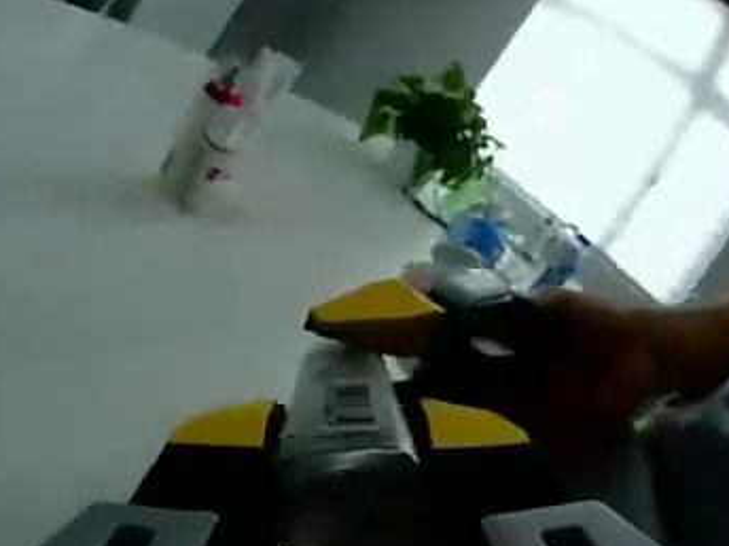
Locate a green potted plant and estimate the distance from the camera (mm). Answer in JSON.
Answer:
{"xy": [435, 128], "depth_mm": 1158}

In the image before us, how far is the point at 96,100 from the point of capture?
500 mm

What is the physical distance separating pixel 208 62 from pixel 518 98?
78.73 inches

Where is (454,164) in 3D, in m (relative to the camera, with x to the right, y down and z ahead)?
(0.247, -0.293, 1.183)

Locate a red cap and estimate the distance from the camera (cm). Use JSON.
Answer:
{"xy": [225, 92], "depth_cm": 40.7}

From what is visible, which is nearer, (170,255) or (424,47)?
(170,255)

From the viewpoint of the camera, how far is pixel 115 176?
40.3 centimetres

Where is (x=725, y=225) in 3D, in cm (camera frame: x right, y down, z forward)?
(203.2, -16.6, 191.5)

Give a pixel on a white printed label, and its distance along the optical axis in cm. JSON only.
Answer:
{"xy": [350, 415], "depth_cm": 9.7}

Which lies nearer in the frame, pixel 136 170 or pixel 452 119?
pixel 136 170

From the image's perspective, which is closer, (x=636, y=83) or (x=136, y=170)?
(x=136, y=170)

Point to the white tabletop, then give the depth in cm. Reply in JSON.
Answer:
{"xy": [28, 223], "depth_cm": 27.4}

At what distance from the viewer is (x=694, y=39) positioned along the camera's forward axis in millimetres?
1875

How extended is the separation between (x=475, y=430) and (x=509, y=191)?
2.45m

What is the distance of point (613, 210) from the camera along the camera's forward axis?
7.405 feet

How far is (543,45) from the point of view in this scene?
2351mm

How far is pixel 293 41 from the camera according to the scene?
308.8 centimetres

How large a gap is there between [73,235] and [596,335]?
367 mm

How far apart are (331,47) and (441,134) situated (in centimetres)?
223.7

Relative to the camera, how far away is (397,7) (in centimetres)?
272.9

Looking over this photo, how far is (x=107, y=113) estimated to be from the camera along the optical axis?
19.39 inches
